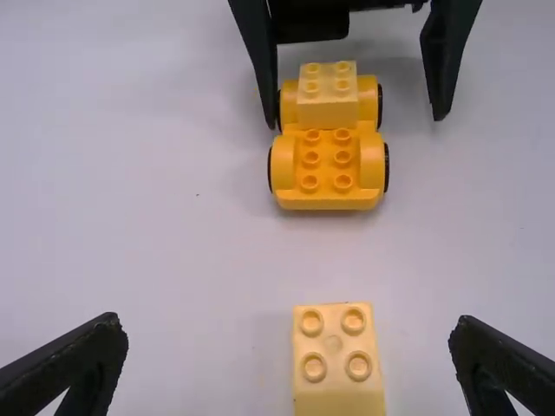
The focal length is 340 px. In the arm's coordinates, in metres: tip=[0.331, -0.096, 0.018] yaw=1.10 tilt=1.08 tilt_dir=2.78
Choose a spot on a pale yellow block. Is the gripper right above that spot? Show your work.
Pale yellow block: at (328, 86)
Where the gripper would land: (305, 359)
Offset right in the picture: about 0.021 m
Offset up in the picture: about 0.134 m
Picture right, in the arm's axes = (cos(yaw), sin(yaw)) = (cos(1.10), sin(1.10)) = (0.454, 0.891)
Picture up, in the arm's axes = (-sin(yaw), cos(yaw)) = (-0.891, 0.454)
Move = offset right * picture right + offset up * picture up = 0.021 * (0.454, 0.891) + 0.134 * (-0.891, 0.454) = (-0.110, 0.080) m
New position = tip + move = (0.331, -0.096) + (-0.110, 0.080) = (0.221, -0.016) m
Distance to move = sqrt((-0.110)^2 + 0.080^2) = 0.136 m
Lined up (within 0.02 m)? 0.136 >= 0.02, so no
